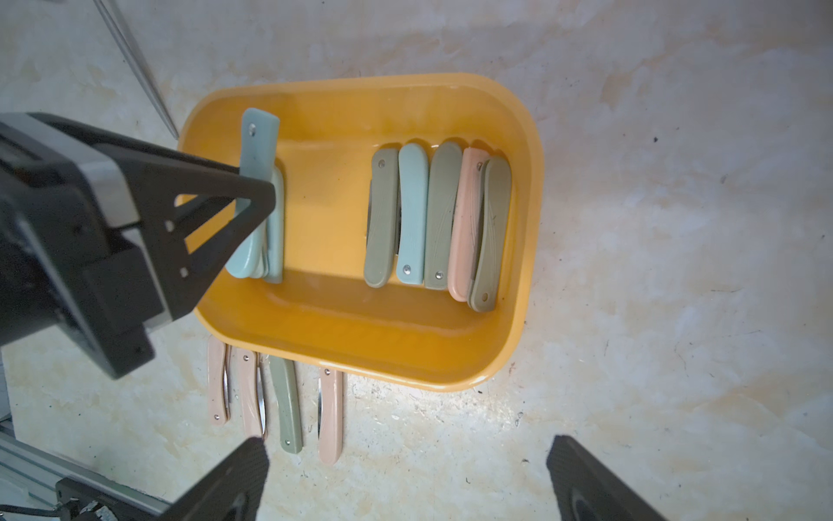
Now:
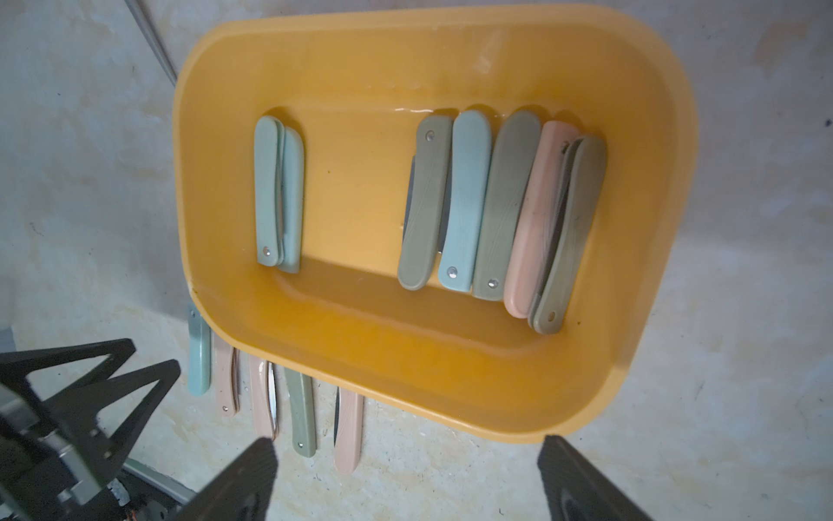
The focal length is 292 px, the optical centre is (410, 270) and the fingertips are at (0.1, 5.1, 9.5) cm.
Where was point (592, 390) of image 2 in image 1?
[504, 339]
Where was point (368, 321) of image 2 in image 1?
[342, 318]
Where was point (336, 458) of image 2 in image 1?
[320, 451]
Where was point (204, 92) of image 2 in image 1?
[201, 140]
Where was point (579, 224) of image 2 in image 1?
[496, 222]
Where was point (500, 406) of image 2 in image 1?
[446, 367]
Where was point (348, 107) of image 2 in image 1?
[318, 146]
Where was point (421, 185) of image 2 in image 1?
[377, 202]
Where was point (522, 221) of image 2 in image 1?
[455, 224]
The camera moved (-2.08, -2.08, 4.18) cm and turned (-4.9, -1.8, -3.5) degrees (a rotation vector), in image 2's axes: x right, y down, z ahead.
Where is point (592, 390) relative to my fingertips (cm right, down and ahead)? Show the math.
Same point in image 1: (504, 339)
Lens distortion: small
Corrected for the turn = (504, 339) rotated by (4.9, 1.8, 3.5) degrees = (509, 319)
Disparity in x = 509 - 592 = -83 px
Pixels from centre = 509 - 410 = 99 px
Depth = (focal length * move right - pixels from centre * move ahead) / disparity = (292 * (-2.08) - 99 * 4.18) / (-83) = (-607.36 - 413.82) / (-83) = -1021.18 / (-83) = 12.3 cm
Right of the camera ~ 7.7 cm
Down from the camera ~ 4.7 cm
From the fingertips = (right, down, depth) - fingertips = (7.7, 4.7, 12.3) - (0.1, 5.1, 9.5) = (7.6, -0.4, 2.8) cm
Is that point where the fingertips would close? no
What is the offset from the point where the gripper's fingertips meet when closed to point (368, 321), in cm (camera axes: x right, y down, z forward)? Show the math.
Same point in image 1: (342, 318)
Lens distortion: small
Corrected for the turn = (342, 318) rotated by (4.9, 1.8, 3.5) degrees = (350, 289)
Disparity in y = 289 - 321 = -32 px
Pixels from centre = 289 - 270 = 19 px
Depth = (focal length * move down - pixels from centre * move ahead) / disparity = (292 * (-2.08) - 19 * 4.18) / (-32) = (-607.36 - 79.42) / (-32) = -686.78 / (-32) = 21.5 cm
Right of the camera ~ -3.1 cm
Down from the camera ~ 3.5 cm
From the fingertips = (right, down, depth) - fingertips = (-3.1, 3.5, 21.5) - (0.1, 5.1, 9.5) = (-3.2, -1.6, 12.0) cm
Is that point where the fingertips would close? no
